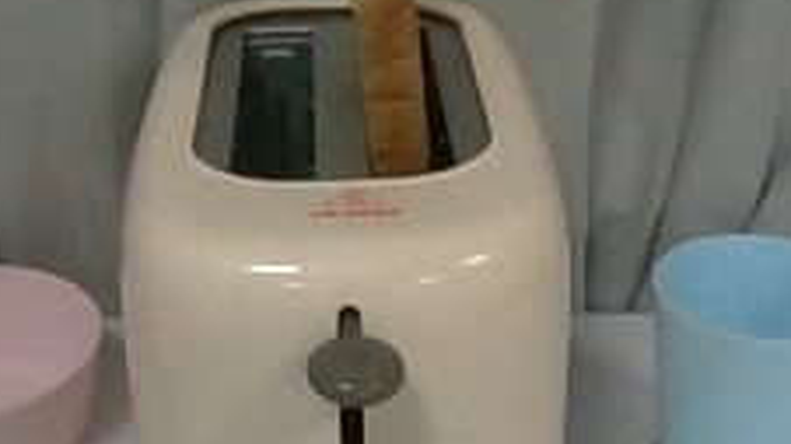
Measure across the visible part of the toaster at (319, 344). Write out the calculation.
True size ≈ 12.1 cm
Edge pixels: (127, 344), (565, 344)
Apparent size = 565 - 127 = 438 px
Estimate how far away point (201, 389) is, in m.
0.377
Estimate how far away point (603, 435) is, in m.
0.550
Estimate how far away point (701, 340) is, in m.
0.474
